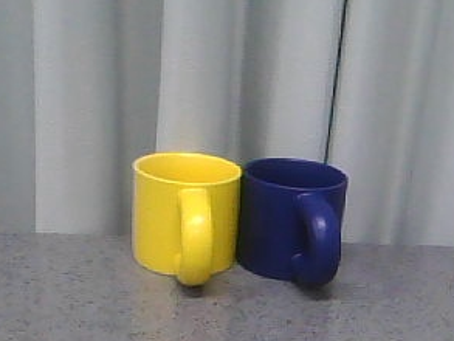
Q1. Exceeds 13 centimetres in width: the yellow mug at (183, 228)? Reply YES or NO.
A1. NO.

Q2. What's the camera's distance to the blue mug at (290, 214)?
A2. Approximately 59.5 centimetres.

